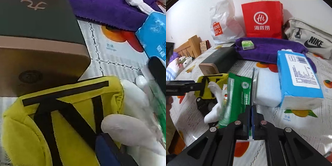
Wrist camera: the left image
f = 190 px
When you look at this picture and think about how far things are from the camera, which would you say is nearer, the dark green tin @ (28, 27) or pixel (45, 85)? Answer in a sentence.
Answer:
Checking the dark green tin @ (28, 27) against pixel (45, 85), the one with less depth is the dark green tin @ (28, 27).
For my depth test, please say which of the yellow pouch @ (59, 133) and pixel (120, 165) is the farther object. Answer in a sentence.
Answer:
In terms of distance to the camera, between the yellow pouch @ (59, 133) and pixel (120, 165) the larger belongs to the yellow pouch @ (59, 133).
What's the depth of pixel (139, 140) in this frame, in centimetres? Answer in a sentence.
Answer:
Along the camera's viewing axis, pixel (139, 140) is 13.8cm out.
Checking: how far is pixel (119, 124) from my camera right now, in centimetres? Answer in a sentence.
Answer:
Measured from the camera, pixel (119, 124) is 13.4cm away.
